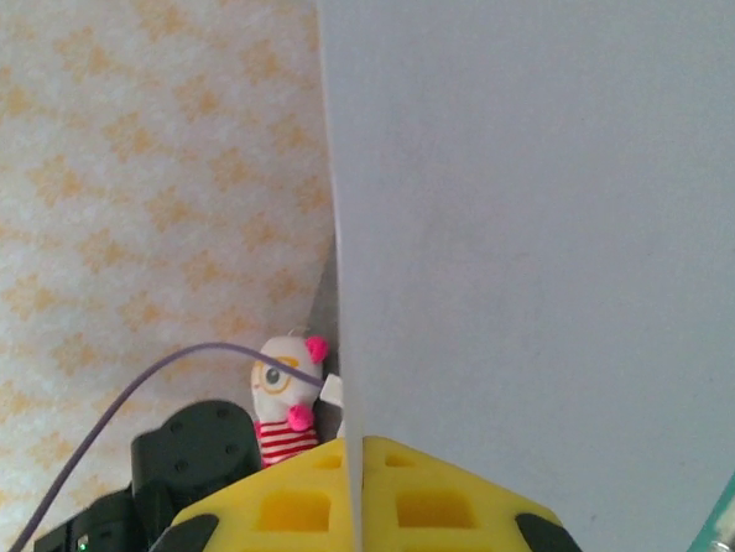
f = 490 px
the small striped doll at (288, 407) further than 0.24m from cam yes
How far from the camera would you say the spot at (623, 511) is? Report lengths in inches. 10.8in.
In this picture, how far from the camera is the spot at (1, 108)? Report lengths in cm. 49.2cm or so.
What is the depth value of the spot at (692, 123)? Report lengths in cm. That's 26.5cm.
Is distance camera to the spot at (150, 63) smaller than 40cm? no
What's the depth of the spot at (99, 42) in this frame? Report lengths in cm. Roughly 51.5cm from the viewpoint.
